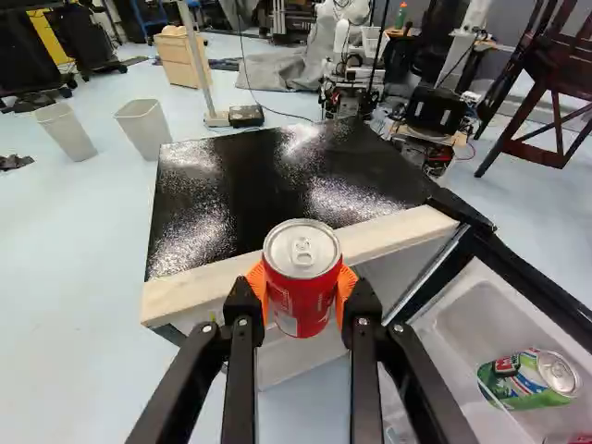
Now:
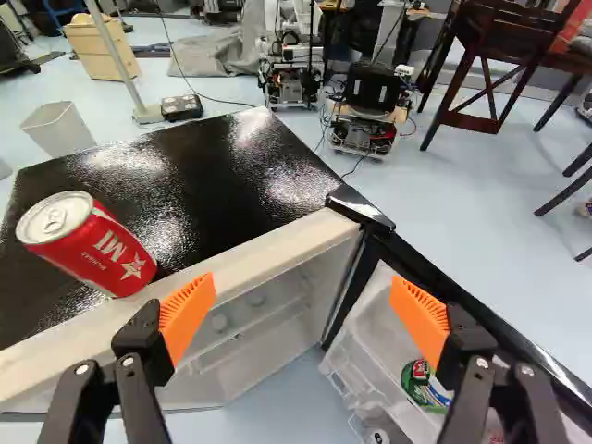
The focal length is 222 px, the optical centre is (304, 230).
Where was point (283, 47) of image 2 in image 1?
[347, 68]
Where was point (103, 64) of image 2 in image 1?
[181, 71]
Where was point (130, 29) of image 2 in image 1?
[206, 43]
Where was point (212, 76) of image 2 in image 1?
[274, 90]
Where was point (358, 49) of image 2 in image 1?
[419, 74]
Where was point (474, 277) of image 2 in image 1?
hidden
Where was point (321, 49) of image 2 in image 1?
[383, 72]
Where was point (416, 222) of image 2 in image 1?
hidden
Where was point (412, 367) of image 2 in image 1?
[493, 364]
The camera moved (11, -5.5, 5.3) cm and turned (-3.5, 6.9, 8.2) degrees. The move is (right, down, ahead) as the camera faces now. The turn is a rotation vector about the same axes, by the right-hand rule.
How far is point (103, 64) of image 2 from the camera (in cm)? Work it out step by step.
Match in image 1: (181, 71)
Lens distortion: too large to triangulate
Estimated depth: about 247.9 cm
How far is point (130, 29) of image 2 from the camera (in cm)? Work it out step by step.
Match in image 1: (206, 43)
Lens distortion: too large to triangulate
Estimated depth: about 410.4 cm
